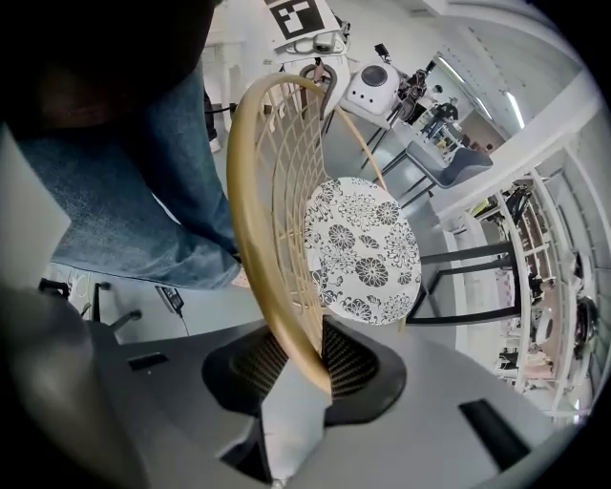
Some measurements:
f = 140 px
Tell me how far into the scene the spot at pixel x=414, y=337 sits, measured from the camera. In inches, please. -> 33.0 in
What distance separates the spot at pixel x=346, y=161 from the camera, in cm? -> 120.5 cm
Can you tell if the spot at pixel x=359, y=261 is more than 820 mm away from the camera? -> no
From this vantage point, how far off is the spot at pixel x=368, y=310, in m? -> 0.308 m
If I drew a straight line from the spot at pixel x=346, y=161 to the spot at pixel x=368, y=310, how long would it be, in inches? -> 51.5 in
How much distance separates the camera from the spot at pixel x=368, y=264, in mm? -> 379 mm
